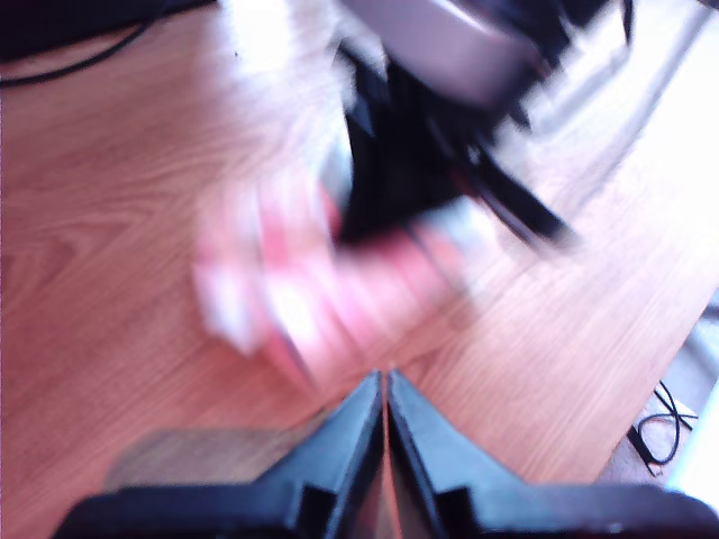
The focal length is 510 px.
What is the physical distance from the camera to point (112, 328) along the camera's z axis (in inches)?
9.92

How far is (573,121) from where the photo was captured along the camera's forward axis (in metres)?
0.408

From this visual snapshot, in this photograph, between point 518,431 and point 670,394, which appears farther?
point 670,394

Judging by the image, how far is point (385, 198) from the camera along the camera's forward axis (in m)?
0.260

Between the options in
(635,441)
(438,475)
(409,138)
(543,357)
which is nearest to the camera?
(438,475)

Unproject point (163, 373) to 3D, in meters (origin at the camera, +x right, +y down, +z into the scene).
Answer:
(-0.097, 0.046, 0.243)

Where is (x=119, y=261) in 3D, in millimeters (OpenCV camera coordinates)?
(-133, -8, 275)

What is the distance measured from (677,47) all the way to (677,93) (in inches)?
3.44

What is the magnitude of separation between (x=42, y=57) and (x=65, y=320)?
22.3 cm

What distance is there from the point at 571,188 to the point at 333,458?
326 mm

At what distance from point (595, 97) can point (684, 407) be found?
1026 mm

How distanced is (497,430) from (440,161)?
5.25 inches

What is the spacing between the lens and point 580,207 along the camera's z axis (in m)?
0.352

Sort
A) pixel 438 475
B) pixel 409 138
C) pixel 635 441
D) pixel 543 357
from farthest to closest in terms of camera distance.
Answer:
pixel 635 441, pixel 543 357, pixel 409 138, pixel 438 475

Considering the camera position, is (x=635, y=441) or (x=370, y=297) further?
(x=635, y=441)

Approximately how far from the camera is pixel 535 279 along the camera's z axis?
1.015ft

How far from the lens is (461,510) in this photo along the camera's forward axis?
0.060 meters

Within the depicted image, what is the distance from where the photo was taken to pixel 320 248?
0.981 ft

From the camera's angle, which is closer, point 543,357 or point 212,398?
point 212,398

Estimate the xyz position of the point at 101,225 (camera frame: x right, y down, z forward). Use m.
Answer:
(-0.149, -0.028, 0.287)

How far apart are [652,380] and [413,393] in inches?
8.75

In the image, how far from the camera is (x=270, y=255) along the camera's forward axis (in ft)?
0.955

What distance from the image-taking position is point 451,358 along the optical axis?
0.884 feet
